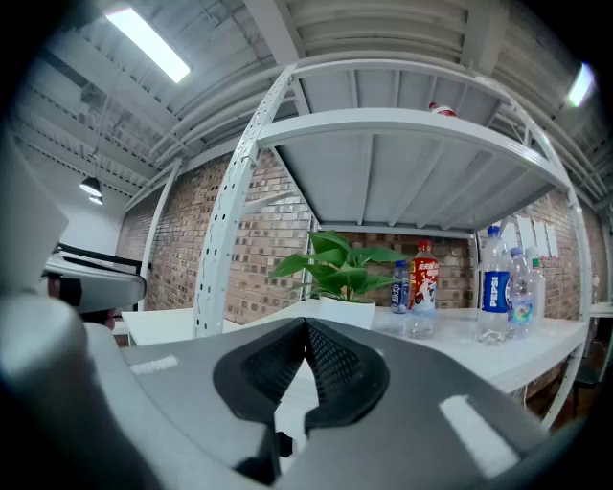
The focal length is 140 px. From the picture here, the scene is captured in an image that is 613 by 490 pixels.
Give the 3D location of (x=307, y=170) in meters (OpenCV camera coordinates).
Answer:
(-0.002, -0.209, 0.381)

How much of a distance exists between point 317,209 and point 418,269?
46.5cm

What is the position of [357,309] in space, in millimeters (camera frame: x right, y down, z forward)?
(72, 95, 195)

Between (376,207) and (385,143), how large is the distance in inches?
12.67

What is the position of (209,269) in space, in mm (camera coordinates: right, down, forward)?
(-157, 39, 201)

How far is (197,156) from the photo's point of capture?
1627mm

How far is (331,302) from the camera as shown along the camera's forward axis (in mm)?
207

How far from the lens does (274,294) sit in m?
0.83

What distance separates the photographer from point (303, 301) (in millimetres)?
689

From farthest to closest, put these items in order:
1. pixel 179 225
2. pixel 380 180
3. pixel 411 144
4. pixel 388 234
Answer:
pixel 179 225 → pixel 388 234 → pixel 380 180 → pixel 411 144

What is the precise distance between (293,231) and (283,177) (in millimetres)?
455

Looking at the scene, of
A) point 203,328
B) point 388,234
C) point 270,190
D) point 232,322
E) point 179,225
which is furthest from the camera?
point 179,225

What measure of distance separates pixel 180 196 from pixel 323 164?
210.9 centimetres

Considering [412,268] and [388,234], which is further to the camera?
[388,234]

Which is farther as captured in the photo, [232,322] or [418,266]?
[232,322]

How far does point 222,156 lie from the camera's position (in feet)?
4.52

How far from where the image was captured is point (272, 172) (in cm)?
106.9

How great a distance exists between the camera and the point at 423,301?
0.24m

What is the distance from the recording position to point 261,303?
0.84m

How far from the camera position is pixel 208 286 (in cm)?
19.4

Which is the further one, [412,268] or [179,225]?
[179,225]

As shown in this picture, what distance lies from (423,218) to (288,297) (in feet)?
2.68

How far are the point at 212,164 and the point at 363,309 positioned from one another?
203.1 centimetres
